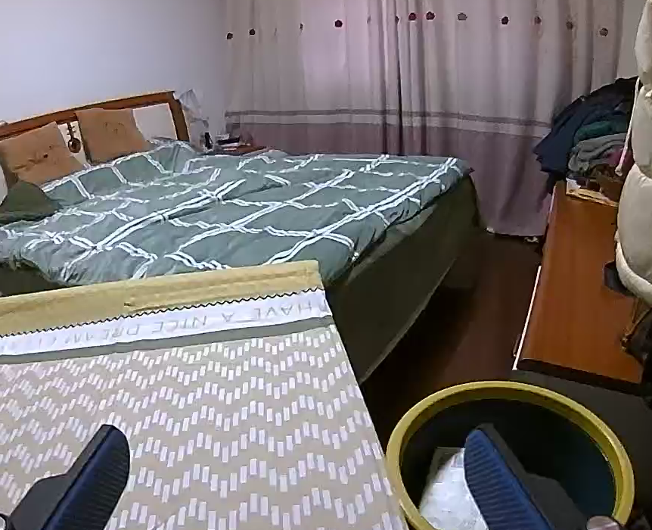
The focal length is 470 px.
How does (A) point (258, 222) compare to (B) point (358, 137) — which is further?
(B) point (358, 137)

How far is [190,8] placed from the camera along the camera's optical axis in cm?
312.5

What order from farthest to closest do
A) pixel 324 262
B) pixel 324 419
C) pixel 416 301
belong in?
pixel 416 301, pixel 324 262, pixel 324 419

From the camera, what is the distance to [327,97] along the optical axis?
3.277 m

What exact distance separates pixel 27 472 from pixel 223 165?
2.263m

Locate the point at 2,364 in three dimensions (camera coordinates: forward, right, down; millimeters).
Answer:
(432, -372, 107)

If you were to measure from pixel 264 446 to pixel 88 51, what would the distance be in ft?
9.912

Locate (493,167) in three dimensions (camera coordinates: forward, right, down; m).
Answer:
(2.833, 1.083, -0.640)

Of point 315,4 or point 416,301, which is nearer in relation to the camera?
point 416,301

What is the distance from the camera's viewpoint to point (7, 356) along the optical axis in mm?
448

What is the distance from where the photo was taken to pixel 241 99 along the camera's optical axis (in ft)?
11.774

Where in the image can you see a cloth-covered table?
(119, 419)

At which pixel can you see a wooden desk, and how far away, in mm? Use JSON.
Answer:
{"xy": [572, 283], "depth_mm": 965}

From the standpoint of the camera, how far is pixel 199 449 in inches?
12.85

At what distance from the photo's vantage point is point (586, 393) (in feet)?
2.160

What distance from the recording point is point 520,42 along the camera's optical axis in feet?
8.283

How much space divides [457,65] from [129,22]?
221.6 centimetres

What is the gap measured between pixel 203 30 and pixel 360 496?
12.287 feet

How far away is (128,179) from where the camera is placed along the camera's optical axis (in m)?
2.345
